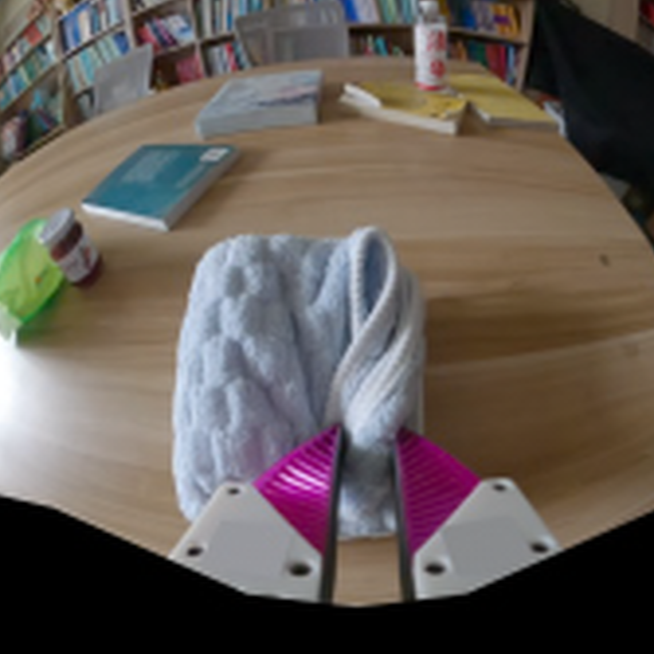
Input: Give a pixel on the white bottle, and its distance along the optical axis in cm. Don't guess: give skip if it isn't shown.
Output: (428, 45), 43.0 cm
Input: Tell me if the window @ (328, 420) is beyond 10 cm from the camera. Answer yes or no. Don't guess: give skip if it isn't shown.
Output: skip
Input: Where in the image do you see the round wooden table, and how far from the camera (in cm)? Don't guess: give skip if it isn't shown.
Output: (565, 350), 24.7 cm
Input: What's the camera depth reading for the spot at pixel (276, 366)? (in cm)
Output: 16.6
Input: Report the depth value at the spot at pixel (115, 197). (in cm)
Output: 41.4
